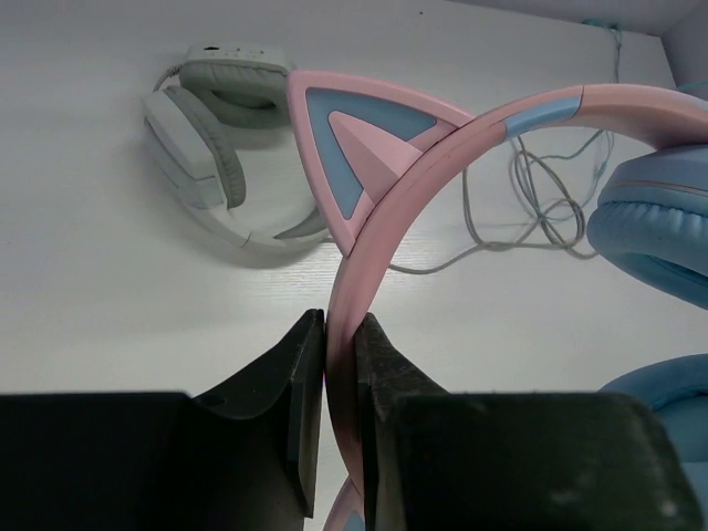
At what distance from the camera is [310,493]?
0.345 feet

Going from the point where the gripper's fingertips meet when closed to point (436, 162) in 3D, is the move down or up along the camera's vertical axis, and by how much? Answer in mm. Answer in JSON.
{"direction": "up", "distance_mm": 46}

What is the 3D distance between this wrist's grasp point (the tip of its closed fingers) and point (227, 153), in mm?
255

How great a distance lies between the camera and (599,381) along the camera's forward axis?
1.742 feet

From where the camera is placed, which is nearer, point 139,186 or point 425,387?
point 425,387

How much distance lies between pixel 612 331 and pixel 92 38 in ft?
2.255

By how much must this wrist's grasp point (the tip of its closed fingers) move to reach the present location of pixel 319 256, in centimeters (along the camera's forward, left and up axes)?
(30.6, 3.4, 3.3)

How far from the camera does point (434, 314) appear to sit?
1.578ft

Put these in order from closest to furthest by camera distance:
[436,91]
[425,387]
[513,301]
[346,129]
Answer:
[425,387]
[346,129]
[513,301]
[436,91]

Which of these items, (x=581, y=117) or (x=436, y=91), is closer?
(x=581, y=117)

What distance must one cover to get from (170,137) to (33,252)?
0.162 metres

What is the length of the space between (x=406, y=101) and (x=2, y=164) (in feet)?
1.389

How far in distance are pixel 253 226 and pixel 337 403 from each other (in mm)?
337

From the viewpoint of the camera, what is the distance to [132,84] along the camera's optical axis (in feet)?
1.427

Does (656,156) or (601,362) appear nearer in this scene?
(656,156)

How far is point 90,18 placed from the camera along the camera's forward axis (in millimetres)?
438

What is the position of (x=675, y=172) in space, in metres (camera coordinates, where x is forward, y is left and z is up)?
(0.126, -0.094, 0.029)

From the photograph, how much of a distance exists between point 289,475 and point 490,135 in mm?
98

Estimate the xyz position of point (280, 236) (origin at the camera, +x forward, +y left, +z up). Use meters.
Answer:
(0.406, 0.072, 0.033)

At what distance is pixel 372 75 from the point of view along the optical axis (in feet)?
1.750

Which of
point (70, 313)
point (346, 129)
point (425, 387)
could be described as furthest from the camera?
point (70, 313)

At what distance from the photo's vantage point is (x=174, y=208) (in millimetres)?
419

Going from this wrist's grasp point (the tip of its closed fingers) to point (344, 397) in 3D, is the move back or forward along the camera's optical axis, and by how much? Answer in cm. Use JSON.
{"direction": "back", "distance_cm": 2.2}

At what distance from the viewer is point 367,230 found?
12.1 cm

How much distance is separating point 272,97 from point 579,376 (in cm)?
46.9

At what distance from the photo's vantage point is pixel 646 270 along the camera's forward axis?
5.77 inches

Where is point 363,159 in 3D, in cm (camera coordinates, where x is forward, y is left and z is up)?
(11.9, -0.2, 3.1)
